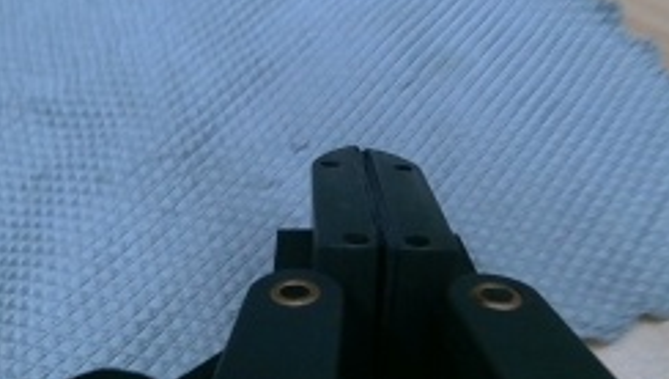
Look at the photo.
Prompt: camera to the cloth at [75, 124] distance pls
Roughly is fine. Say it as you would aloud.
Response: five inches

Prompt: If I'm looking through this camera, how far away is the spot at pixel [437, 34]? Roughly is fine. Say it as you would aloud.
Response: six inches

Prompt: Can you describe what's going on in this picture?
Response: A robot gripper reaches up from the bottom of the view, with its two jaws side by side. Behind it, a textured cloth with a wavy edge is spread over a pale surface and fills most of the scene.

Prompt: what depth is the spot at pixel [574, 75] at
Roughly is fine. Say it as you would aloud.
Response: six inches

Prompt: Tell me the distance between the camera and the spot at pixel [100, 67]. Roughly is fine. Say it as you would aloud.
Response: six inches

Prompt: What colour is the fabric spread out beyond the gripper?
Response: The fabric is light blue.

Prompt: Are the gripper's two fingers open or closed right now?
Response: Closed together

